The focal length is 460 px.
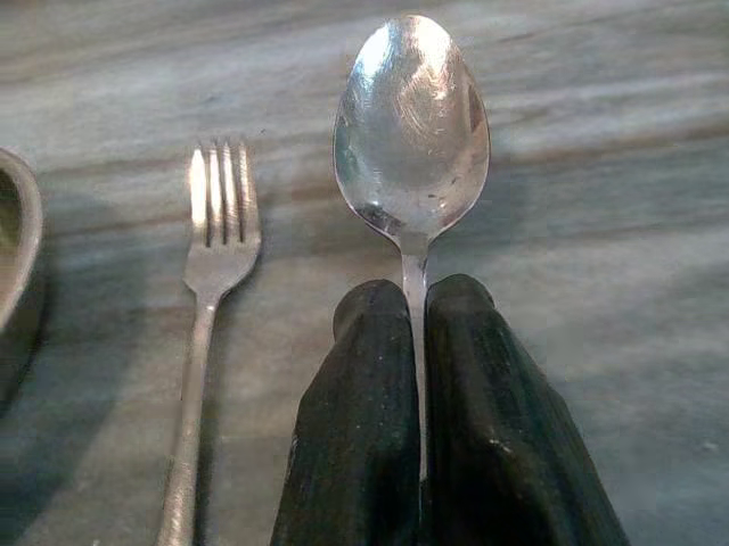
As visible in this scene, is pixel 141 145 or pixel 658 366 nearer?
pixel 658 366

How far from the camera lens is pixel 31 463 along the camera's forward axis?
0.108 m

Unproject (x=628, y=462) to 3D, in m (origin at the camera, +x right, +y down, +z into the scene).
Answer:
(0.053, 0.040, 0.092)

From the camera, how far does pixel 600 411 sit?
0.324ft

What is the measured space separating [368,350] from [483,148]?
2.95 inches

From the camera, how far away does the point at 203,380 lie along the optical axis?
0.114m

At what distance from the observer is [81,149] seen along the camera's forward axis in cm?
19.0

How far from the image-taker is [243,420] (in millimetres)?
108

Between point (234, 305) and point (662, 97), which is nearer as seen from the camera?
point (234, 305)

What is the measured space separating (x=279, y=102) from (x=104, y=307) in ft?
0.351

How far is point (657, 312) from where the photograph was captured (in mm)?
111

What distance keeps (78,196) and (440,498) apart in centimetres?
16.6

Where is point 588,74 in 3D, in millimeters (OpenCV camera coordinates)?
(85, -72, 175)

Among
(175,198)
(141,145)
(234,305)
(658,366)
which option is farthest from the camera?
(141,145)

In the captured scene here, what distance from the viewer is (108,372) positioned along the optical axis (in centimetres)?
12.0

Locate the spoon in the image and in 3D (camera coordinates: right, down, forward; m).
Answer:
[412, 121], at (0.013, -0.039, 0.125)

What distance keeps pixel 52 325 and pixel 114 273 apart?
0.022 m

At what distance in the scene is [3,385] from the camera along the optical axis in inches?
4.46
